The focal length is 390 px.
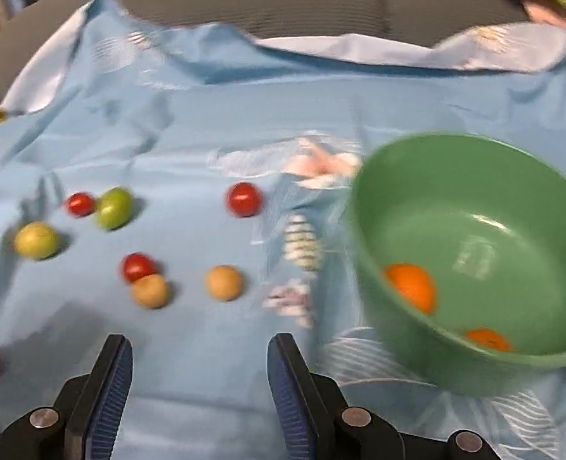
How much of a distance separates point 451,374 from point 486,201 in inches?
6.93

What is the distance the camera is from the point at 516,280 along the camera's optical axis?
275 mm

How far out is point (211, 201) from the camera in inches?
14.54

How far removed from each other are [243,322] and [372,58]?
1.549 feet

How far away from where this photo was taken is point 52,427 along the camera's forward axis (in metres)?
0.064

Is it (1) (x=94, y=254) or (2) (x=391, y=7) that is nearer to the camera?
(1) (x=94, y=254)

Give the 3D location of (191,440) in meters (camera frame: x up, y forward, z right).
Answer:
(-0.108, 0.175, -0.043)

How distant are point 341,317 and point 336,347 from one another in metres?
0.025

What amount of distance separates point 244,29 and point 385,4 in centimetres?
24.0

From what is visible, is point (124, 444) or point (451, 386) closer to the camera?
point (124, 444)

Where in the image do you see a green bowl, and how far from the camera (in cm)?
(483,252), 29.8 cm

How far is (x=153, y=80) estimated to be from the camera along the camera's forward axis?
597mm

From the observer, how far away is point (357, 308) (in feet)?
0.892

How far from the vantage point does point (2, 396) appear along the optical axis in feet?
0.683

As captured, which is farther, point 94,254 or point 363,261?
point 94,254

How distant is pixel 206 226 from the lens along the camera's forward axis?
1.132 ft

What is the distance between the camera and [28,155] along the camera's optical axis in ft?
1.494

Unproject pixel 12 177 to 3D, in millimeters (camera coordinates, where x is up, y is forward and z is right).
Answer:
(69, 394, -328)
